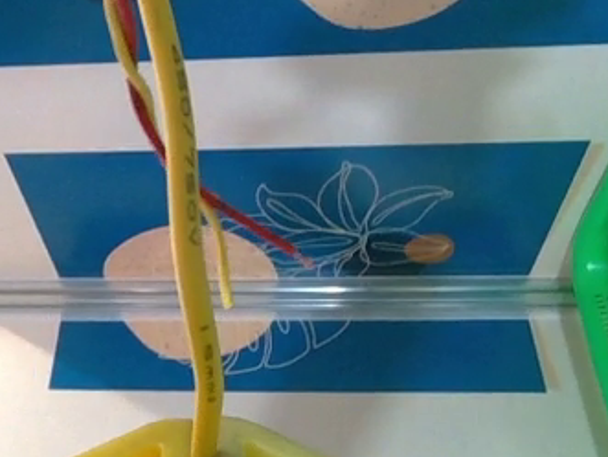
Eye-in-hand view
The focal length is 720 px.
> Quick one: how much further out is point column 237, row 215 than point column 13, row 6 in cm?
22.3 cm
> Quick one: how much further out is point column 601, row 283 than point column 168, row 446 in cm?
79.8 cm
> In three-dimensional space, how far apart are point column 237, row 215 and point column 168, row 446 in cm?
74.5 cm
> How much distance separates the camera from point column 395, row 445 in cm?
87.9 cm
